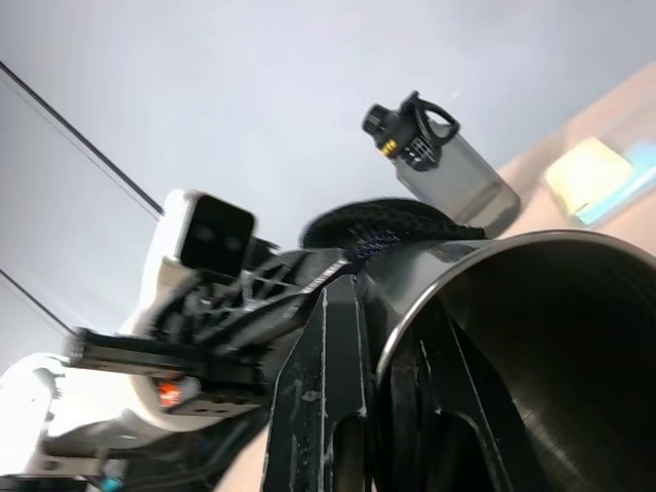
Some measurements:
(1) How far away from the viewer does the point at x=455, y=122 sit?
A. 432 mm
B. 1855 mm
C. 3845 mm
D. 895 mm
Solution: A
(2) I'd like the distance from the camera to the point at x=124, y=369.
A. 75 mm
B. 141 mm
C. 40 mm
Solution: B
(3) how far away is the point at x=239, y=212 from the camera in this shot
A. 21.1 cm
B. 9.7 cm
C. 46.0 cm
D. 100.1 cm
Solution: A
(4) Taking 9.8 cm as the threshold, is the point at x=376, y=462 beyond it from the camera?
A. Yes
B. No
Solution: B
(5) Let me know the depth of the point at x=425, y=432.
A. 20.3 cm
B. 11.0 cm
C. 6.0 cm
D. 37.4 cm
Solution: C
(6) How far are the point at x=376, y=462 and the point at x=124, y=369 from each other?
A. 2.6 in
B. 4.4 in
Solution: B
